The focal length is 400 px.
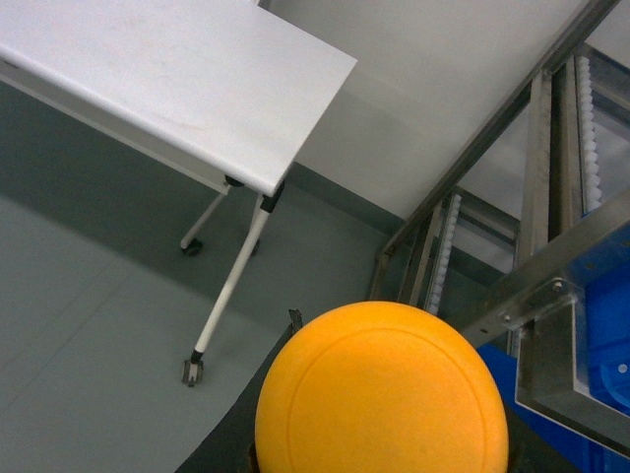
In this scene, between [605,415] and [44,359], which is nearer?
[605,415]

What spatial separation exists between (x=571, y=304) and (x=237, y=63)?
0.641 metres

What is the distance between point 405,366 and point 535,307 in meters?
0.585

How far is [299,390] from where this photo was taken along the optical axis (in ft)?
0.208

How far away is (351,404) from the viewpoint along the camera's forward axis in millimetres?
62

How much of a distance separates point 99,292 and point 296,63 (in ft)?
2.695

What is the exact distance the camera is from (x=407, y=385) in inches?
2.45

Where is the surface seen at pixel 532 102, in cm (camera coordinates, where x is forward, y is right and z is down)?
(87.5, 47.7, -32.7)

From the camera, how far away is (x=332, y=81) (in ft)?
2.498

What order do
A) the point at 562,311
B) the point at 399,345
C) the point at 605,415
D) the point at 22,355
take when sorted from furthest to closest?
the point at 22,355
the point at 562,311
the point at 605,415
the point at 399,345

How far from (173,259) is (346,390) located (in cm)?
125.9

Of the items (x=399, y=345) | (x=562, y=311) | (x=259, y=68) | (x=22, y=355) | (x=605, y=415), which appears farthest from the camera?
(x=22, y=355)

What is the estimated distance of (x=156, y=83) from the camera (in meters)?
0.577

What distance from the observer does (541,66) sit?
3.002ft

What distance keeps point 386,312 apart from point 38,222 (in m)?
1.374

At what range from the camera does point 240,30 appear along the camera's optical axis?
29.58 inches

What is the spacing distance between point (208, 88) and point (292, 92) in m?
0.150

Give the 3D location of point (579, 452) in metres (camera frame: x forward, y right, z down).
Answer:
(0.871, 0.577, 0.453)

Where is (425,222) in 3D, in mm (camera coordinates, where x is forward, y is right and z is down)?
(1296, 350, -86)

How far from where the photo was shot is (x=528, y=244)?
614 millimetres

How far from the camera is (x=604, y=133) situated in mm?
1096

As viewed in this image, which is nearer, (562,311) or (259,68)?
(562,311)
